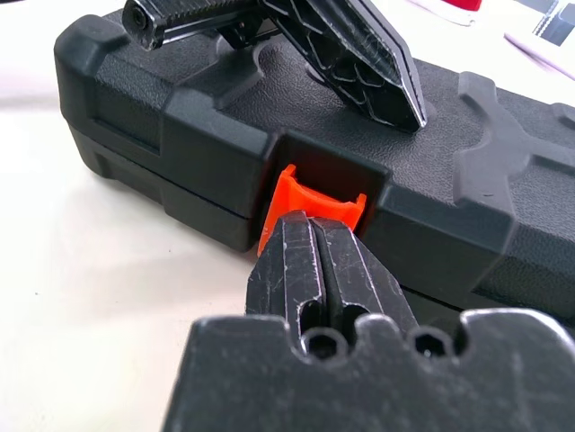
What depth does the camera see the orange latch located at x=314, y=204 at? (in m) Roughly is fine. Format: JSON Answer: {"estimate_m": 0.11}
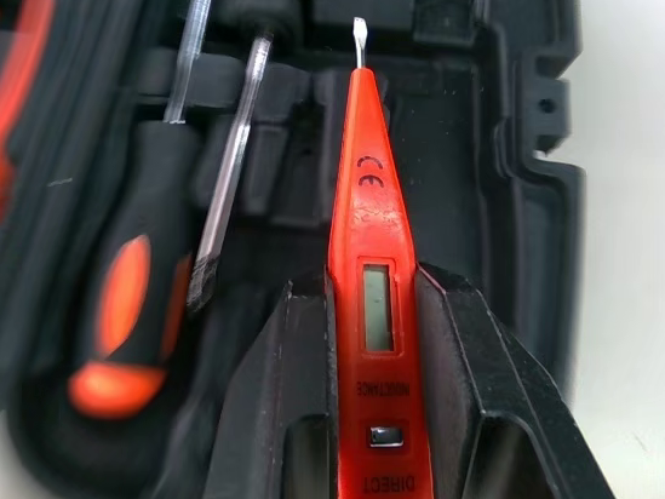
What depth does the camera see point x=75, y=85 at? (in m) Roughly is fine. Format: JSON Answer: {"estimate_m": 0.15}
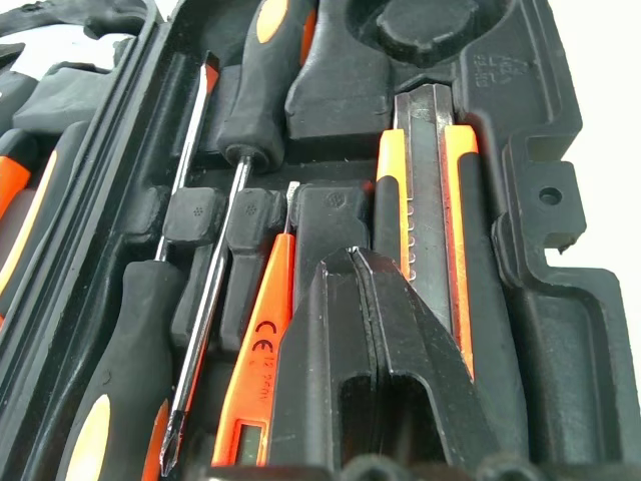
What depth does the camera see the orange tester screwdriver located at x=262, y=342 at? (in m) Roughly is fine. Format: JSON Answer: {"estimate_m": 0.10}
